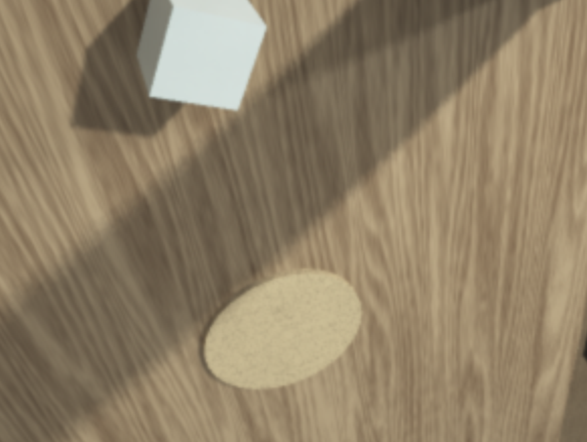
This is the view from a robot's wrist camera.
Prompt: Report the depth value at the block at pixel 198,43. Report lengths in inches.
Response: 9.2 inches

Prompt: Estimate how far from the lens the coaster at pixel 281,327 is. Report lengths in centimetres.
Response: 39.7 centimetres

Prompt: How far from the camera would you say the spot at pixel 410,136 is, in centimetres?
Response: 34.1 centimetres

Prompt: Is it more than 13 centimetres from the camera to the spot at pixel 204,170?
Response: yes

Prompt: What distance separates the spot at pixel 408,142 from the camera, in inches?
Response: 13.5 inches

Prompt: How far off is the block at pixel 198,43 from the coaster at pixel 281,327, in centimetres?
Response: 20.6 centimetres

